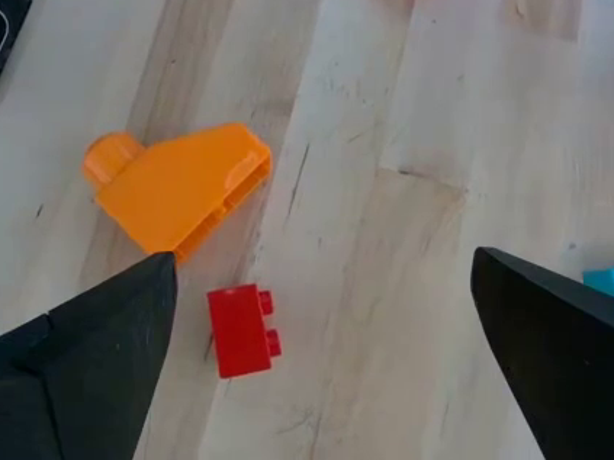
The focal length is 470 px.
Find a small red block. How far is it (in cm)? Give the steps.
Pixel: (243, 330)
Opposite edges: (237, 286), (252, 374)
Span in the image = √((252 − 237)² + (374 − 286)²) = 89 px
True span ≈ 3.2 cm
Distance from the camera = focal length × true span / span in the image = 470 × 3.2 / 89 = 16.9 cm
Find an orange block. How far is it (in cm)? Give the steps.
Pixel: (177, 185)
Opposite edges: (117, 223), (210, 130)
Span in the image = √((210 − 117)² + (223 − 130)²) = 132 px
True span ≈ 5.2 cm
Distance from the camera = focal length × true span / span in the image = 470 × 5.2 / 132 = 18.5 cm
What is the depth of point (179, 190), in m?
0.186
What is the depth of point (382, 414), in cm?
20.1
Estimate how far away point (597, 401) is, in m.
0.070
